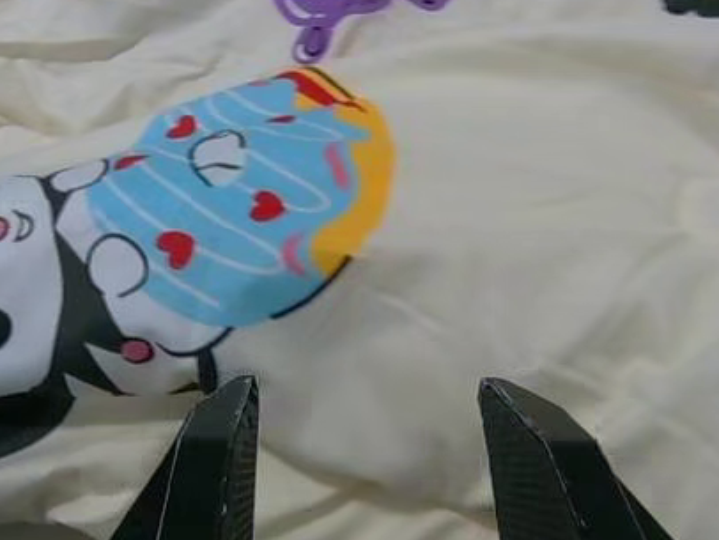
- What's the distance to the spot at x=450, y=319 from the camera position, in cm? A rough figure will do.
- I'd say 24 centimeters.
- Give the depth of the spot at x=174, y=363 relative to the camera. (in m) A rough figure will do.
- Approximately 0.23 meters.
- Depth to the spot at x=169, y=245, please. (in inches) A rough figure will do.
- That's 10 inches.
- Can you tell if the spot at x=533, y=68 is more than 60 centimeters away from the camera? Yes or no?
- no
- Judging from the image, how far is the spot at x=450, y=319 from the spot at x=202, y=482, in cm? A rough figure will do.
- Roughly 17 centimeters in a straight line.
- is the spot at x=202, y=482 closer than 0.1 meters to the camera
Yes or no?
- yes
